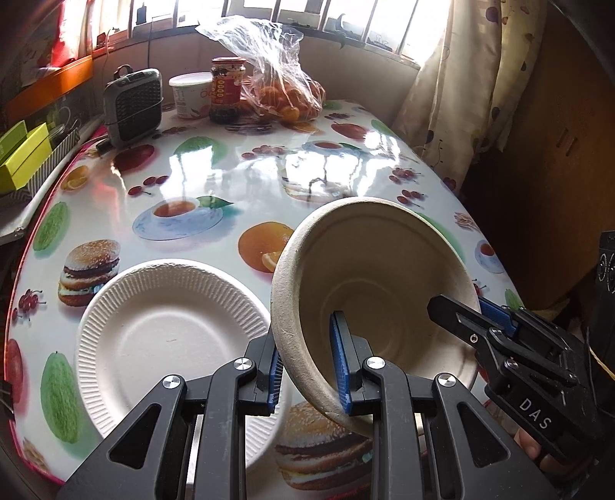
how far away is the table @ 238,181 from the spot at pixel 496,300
397 mm
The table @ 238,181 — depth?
288 mm
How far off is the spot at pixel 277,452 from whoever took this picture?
130 mm
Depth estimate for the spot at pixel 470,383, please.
94 mm
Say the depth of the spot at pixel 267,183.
296 mm
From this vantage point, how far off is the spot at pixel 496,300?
256 mm
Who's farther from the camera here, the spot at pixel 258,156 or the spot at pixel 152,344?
The spot at pixel 258,156
